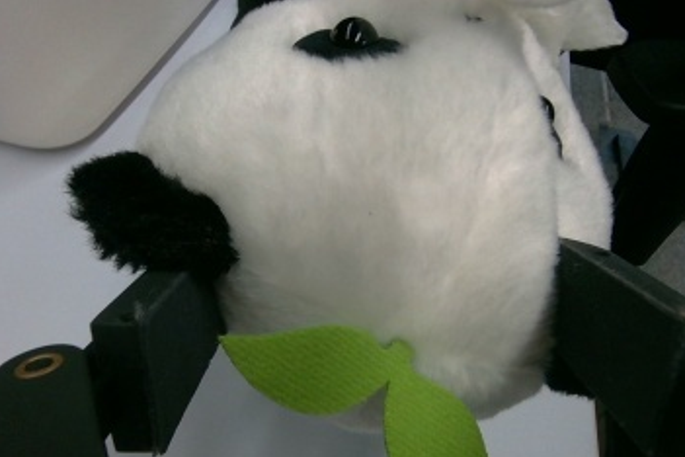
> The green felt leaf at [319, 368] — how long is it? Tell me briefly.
Probably 0.030 m.
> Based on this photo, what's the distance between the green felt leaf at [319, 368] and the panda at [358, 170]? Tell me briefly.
Looks like 0.036 m.
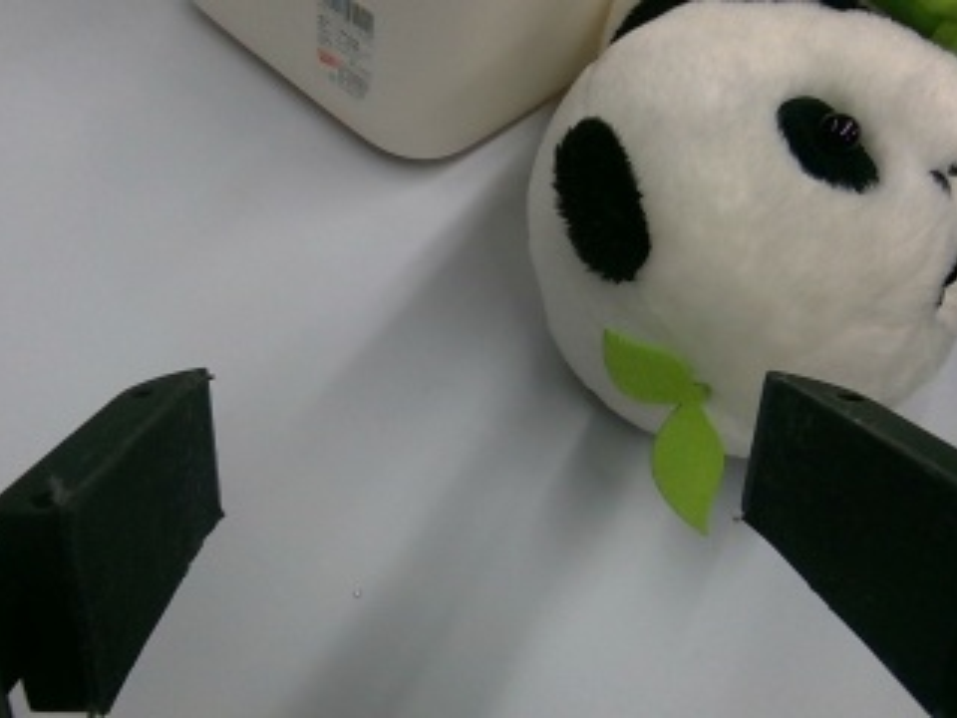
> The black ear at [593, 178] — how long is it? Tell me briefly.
Probably 0.041 m.
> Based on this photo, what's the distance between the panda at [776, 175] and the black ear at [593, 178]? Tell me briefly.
Looks like 0.041 m.
